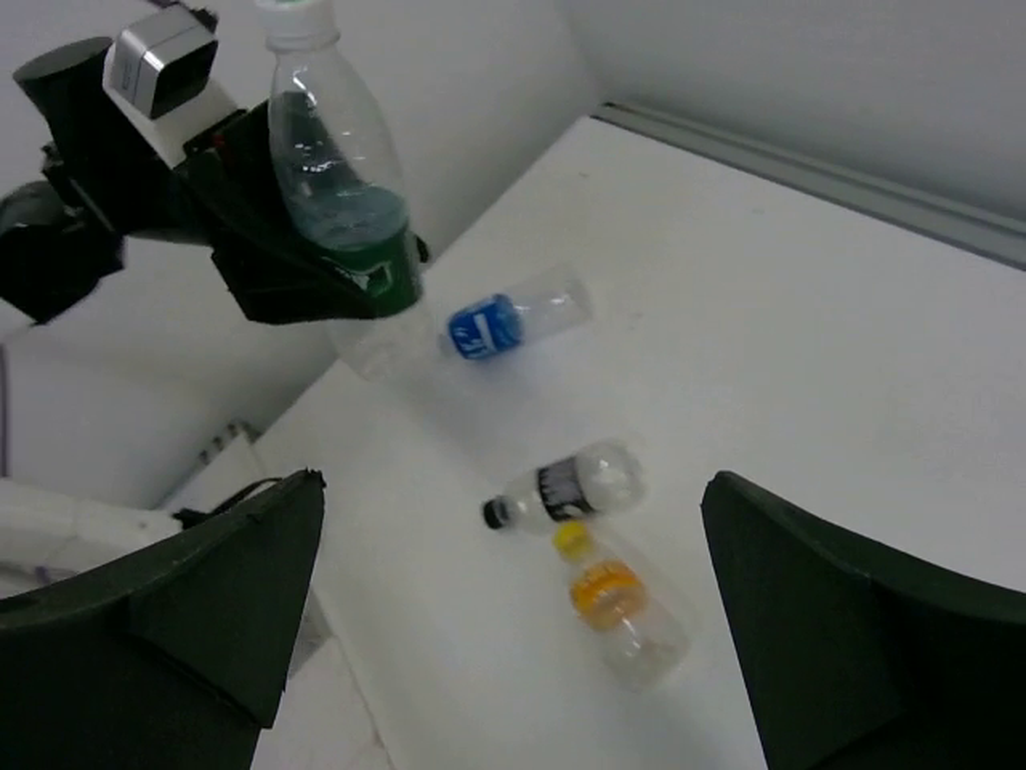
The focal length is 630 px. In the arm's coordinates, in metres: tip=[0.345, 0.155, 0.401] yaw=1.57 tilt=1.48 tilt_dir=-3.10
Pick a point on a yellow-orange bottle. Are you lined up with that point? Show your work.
Yellow-orange bottle: at (643, 640)
Where the gripper would land if it went straight down: (784, 716)
Error right in the image: about -0.097 m
Error up in the image: about 0.065 m
Image right, in the arm's axes = (cos(yaw), sin(yaw)) = (cos(1.57), sin(1.57)) = (0.001, 1.000)
Image up, in the arm's axes = (-sin(yaw), cos(yaw)) = (-1.000, 0.001)
Move = error right * image right + error up * image up = -0.097 * (0.001, 1.000) + 0.065 * (-1.000, 0.001) = (-0.065, -0.097) m
New position = tip + move = (0.345, 0.155) + (-0.065, -0.097) = (0.280, 0.058) m
Length of the move = sqrt((-0.065)^2 + (-0.097)^2) = 0.117 m
Lined up (within 0.02 m)? 0.117 >= 0.02, so no
